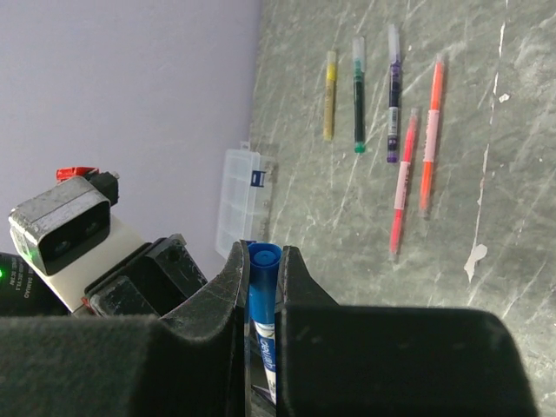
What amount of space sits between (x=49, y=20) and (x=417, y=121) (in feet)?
1.917

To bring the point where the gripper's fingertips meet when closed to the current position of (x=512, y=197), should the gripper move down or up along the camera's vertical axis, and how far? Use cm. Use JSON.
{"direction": "up", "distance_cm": 2.6}

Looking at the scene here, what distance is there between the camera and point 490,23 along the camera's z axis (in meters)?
0.309

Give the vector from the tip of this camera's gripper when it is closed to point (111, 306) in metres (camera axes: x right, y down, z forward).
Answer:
(-0.087, 0.034, 0.054)

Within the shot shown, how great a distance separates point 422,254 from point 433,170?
81 millimetres

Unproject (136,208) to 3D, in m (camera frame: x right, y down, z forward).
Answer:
(-0.254, 0.001, 0.685)

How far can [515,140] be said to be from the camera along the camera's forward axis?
0.284m

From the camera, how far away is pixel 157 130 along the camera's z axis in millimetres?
689

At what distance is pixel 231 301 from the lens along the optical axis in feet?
0.293

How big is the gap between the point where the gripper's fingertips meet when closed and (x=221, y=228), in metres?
0.593

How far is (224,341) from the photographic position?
0.234ft

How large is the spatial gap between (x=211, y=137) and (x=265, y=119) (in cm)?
12.2

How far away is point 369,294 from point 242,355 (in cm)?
34.4

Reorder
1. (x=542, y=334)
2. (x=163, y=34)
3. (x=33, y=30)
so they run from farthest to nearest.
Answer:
(x=163, y=34)
(x=33, y=30)
(x=542, y=334)

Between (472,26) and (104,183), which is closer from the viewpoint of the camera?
(104,183)

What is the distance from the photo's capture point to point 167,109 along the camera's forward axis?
2.271 ft

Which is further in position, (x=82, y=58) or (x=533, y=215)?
(x=82, y=58)

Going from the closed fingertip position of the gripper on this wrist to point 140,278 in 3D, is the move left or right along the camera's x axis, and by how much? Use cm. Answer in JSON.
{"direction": "left", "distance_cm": 8.0}

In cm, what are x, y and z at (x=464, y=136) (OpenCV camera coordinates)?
(16.4, -6.3, 32.5)

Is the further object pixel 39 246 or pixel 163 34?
pixel 163 34

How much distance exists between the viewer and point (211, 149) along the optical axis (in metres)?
0.739

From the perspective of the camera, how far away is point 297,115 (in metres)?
0.583

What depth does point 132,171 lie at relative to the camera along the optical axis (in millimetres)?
676

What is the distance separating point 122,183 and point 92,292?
0.498 metres

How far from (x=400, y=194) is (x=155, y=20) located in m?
0.549

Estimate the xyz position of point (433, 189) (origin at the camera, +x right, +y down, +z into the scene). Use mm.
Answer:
(146, -18, 350)

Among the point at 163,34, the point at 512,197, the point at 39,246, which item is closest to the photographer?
the point at 39,246
